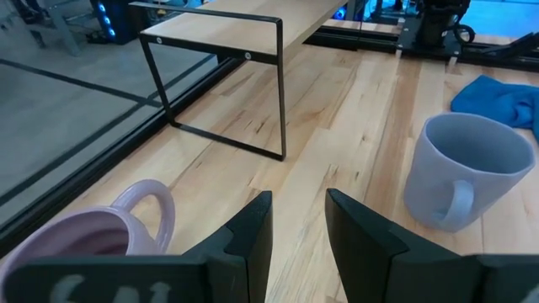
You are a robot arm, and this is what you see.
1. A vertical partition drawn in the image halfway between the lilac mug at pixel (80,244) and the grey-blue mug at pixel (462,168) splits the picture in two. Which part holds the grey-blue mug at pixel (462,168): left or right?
right
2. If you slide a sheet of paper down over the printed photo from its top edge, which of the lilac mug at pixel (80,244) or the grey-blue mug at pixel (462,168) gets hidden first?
the grey-blue mug
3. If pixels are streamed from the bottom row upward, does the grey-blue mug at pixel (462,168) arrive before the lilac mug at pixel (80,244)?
no
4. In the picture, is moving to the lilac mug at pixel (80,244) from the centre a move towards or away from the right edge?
away from
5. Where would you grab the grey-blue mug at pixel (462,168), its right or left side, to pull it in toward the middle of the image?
left
